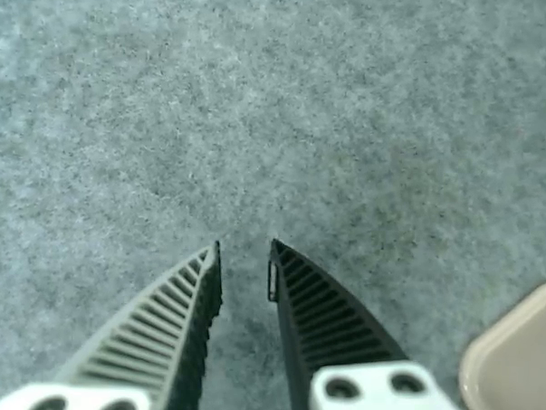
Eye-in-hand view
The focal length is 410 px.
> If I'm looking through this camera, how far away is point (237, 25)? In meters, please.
Approximately 0.157 meters.
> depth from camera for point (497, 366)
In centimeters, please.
Approximately 15.7 centimeters.
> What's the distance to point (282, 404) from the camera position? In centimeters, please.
Approximately 14.1 centimeters.
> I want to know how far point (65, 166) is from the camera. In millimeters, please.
Approximately 141 millimeters.
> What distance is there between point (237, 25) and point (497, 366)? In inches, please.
Approximately 6.4 inches.
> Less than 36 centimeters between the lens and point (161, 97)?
Yes.
